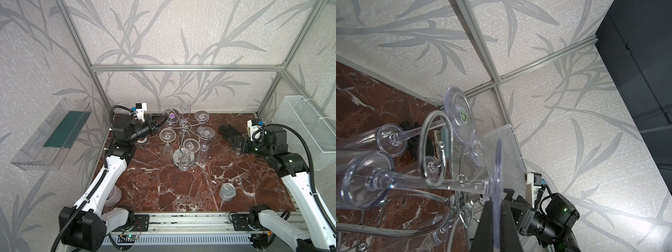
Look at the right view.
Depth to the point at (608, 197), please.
Approx. 72.8 cm
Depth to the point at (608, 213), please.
Approx. 71.9 cm
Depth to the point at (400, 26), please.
Approx. 41.6 cm
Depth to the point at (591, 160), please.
Approx. 76.0 cm
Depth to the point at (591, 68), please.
Approx. 81.8 cm
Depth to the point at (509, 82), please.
Approx. 88.4 cm
